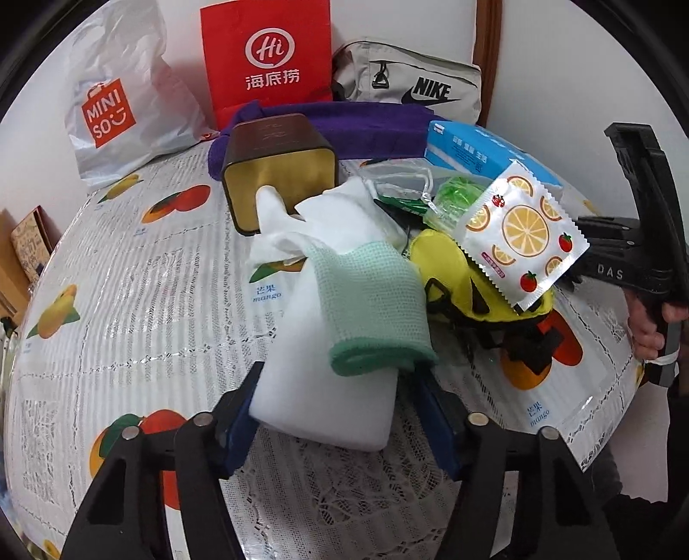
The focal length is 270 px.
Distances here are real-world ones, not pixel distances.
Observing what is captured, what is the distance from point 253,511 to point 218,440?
4.9 centimetres

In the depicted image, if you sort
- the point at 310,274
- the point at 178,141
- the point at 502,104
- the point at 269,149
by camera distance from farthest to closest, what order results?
the point at 502,104, the point at 178,141, the point at 269,149, the point at 310,274

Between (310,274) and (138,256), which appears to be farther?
(138,256)

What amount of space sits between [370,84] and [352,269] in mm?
485

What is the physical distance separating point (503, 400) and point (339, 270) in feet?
0.355

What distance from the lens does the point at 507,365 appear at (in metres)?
0.126

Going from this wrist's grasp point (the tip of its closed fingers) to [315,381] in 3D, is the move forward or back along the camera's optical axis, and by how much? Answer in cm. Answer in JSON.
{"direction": "back", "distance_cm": 4.2}

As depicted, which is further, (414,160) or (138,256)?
(414,160)

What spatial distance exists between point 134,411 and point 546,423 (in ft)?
0.743

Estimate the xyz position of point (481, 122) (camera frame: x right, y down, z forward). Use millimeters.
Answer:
(441, -555, 602)

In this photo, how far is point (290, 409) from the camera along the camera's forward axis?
0.083 meters

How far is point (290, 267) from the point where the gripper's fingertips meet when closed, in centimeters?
7.4

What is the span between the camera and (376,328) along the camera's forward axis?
9.1 cm

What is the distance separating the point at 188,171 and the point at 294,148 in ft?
0.733

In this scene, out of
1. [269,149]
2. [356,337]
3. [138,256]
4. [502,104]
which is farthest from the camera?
[502,104]

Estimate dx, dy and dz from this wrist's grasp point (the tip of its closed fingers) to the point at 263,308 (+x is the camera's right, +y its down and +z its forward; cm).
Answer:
(-4.3, -3.0, 1.6)

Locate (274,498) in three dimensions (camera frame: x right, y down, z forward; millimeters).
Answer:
(-28, 84, 87)

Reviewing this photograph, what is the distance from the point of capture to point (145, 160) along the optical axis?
29.9 cm

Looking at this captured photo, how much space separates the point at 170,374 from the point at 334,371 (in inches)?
3.78

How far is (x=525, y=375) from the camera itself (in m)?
0.121

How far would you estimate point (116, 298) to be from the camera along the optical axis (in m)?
0.149

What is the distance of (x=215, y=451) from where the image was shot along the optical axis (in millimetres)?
64

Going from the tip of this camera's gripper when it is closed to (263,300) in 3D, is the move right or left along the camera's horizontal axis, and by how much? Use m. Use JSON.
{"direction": "left", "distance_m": 0.044}

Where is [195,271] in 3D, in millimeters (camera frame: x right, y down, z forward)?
(-102, -20, 166)

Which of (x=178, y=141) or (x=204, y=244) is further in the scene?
(x=178, y=141)

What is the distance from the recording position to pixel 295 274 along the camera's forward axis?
16.3cm

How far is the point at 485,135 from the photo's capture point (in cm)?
22.5
